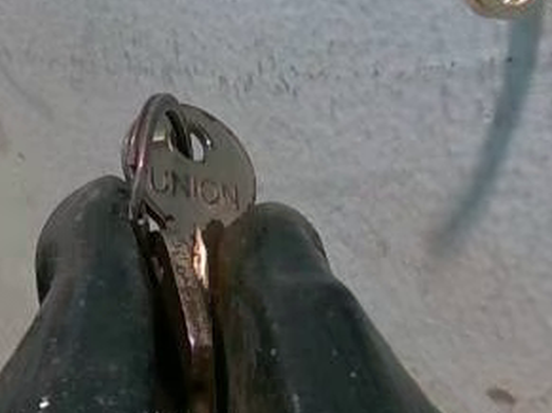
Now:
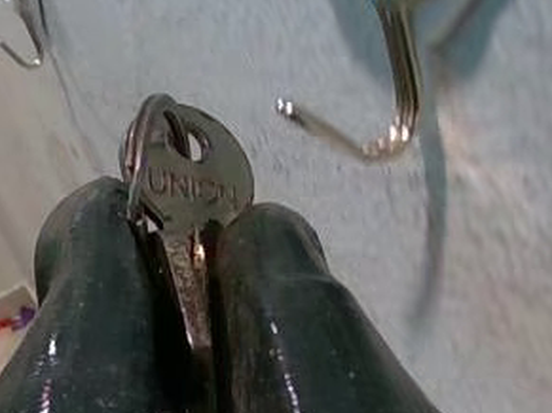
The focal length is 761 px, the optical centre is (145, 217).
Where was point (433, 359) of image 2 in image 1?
[464, 276]
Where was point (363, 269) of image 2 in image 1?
[387, 188]
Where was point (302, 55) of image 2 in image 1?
out of view
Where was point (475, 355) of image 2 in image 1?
[526, 261]
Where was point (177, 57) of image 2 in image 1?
out of view
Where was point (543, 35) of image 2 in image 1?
out of view
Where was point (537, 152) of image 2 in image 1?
out of view
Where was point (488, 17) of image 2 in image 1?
out of view
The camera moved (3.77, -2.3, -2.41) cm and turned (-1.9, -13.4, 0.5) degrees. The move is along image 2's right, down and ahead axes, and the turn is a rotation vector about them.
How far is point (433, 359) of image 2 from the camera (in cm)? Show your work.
Same point in image 1: (464, 276)
Lens distortion: small
Corrected for the turn = (464, 276) rotated by (1.9, 13.4, -0.5) degrees = (700, 253)
Shift in x = 700 - 433 = 267 px
Pixels from centre = 700 - 145 = 555 px
Depth = (focal length * move right - pixels from centre * move ahead) / shift = (761 * 3.77 - 555 * (-2.41)) / 267 = (2868.97 - (-1337.55)) / 267 = 4206.52 / 267 = 15.8 cm
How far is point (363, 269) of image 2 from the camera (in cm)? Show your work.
Same point in image 1: (387, 188)
Lens distortion: small
Corrected for the turn = (387, 188) rotated by (1.9, 13.4, -0.5) degrees = (603, 155)
Shift in x = 603 - 363 = 240 px
Pixels from centre = 603 - 145 = 458 px
Depth = (focal length * move right - pixels from centre * move ahead) / shift = (761 * 3.77 - 458 * (-2.41)) / 240 = (2868.97 - (-1103.78)) / 240 = 3972.75 / 240 = 16.6 cm
